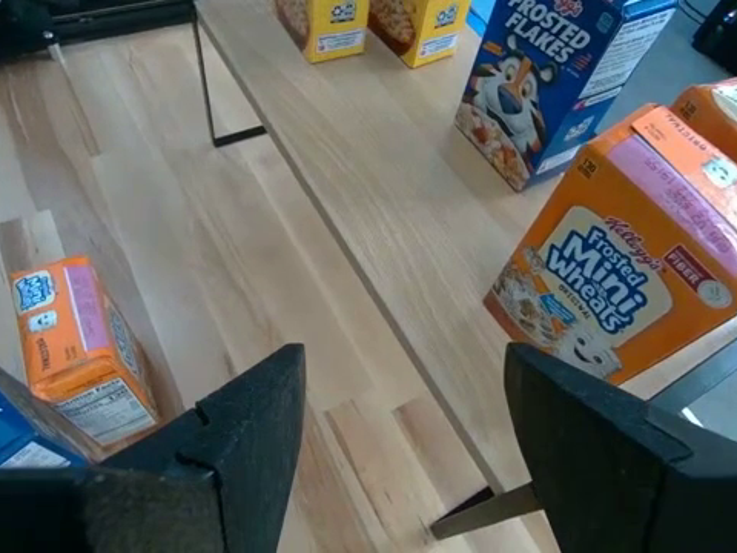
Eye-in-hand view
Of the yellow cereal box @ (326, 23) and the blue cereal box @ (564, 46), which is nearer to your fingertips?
the blue cereal box

